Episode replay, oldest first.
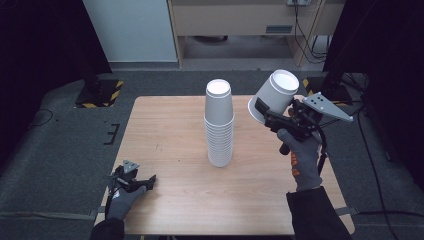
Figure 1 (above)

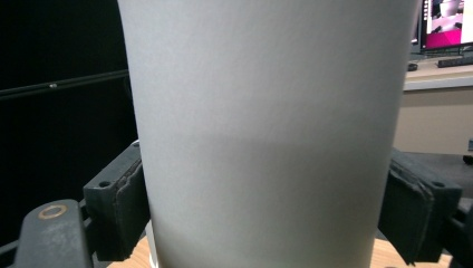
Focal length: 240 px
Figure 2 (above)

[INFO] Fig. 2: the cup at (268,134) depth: 5.1 cm
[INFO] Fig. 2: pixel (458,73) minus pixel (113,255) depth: 104.8 cm
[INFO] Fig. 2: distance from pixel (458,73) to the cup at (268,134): 150.6 cm
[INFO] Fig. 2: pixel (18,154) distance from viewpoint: 104.9 cm
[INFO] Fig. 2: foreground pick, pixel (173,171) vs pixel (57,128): pixel (173,171)
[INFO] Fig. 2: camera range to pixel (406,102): 126.2 cm
